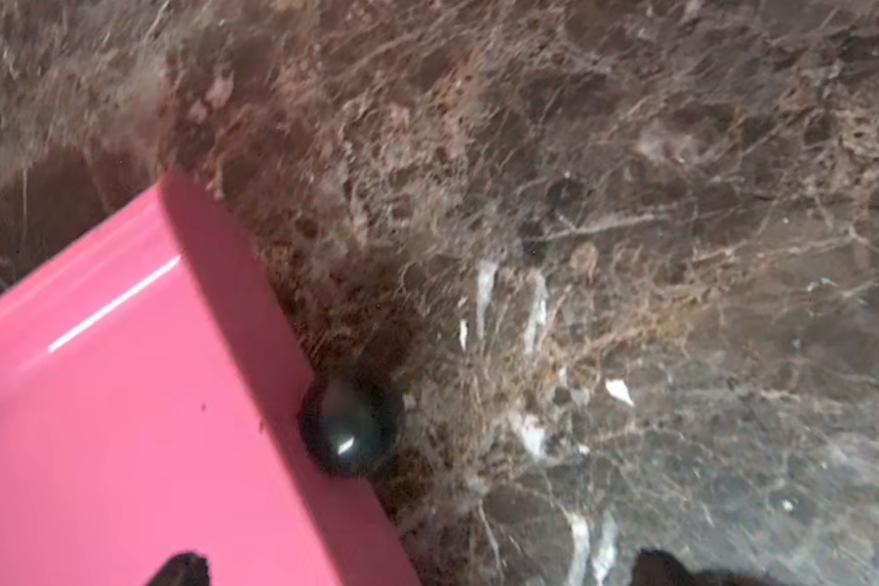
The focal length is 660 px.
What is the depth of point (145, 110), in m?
0.276
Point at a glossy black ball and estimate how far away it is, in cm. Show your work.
Position in the image: (353, 404)
Opposite edges: (300, 422), (401, 422)
Apparent span = 401 - 300 = 101 px
True span: about 2.8 cm
Depth = focal length * true span / apparent span = 660 * 2.8 / 101 = 18.3 cm
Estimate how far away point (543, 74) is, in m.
0.196
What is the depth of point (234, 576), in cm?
20.8
